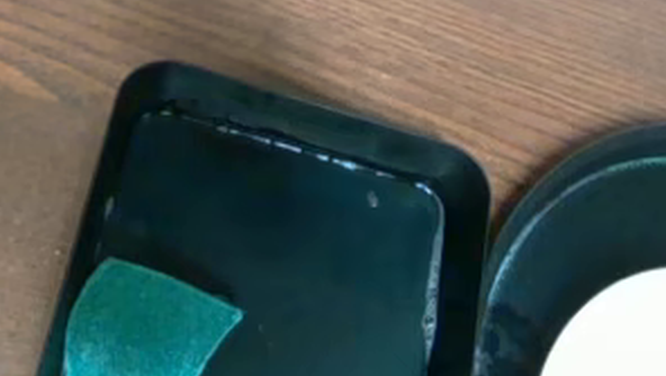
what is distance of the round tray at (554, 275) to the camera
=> about 40.8 cm
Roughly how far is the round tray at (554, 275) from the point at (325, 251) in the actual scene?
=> about 13.3 cm
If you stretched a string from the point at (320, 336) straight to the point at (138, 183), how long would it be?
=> about 11.6 cm
